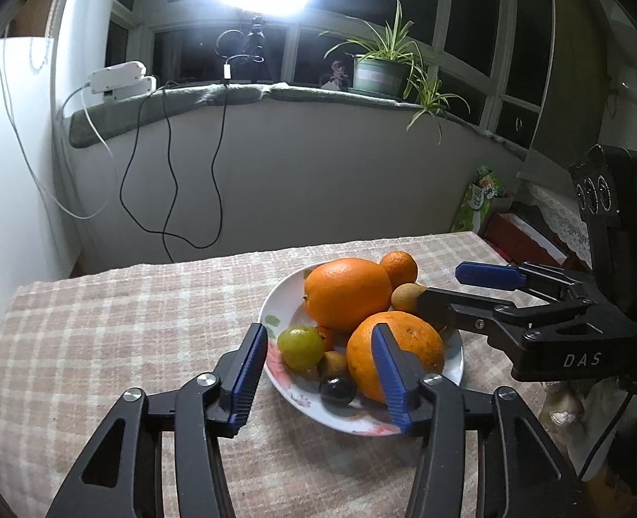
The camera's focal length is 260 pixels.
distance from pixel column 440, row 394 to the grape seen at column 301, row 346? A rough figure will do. approximately 120 millimeters
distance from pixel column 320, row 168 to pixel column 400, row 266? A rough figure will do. approximately 417 millimeters
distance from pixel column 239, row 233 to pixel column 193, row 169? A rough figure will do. approximately 198 millimeters
